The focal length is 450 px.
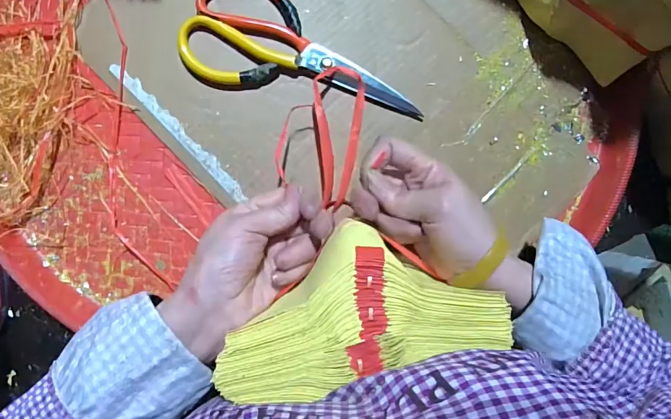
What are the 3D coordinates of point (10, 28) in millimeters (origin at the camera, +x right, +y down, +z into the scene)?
(-329, -214, 359)

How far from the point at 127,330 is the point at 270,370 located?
0.348 feet

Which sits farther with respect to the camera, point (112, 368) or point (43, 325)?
point (43, 325)

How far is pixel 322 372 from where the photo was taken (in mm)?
257

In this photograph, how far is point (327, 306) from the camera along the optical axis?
25.6cm

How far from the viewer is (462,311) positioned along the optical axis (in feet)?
0.85

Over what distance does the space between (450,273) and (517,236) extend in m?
0.13

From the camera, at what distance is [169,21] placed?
371 millimetres

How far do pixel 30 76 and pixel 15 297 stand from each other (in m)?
0.23

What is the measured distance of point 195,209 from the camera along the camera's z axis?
382 mm

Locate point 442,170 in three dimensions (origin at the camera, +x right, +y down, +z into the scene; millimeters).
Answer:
(76, -28, 307)

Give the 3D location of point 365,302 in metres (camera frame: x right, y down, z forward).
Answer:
(0.018, 0.053, 0.258)

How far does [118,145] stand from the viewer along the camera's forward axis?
377 millimetres

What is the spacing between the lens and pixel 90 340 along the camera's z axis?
274mm

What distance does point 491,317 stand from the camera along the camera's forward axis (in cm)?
25.9

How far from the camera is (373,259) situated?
26.0cm

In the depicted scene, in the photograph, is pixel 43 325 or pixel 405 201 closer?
pixel 405 201

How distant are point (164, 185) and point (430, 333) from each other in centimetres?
26.4

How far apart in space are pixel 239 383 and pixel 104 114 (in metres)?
0.28

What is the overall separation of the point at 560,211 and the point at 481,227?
16.9cm

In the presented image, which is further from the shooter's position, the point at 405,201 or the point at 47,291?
the point at 47,291
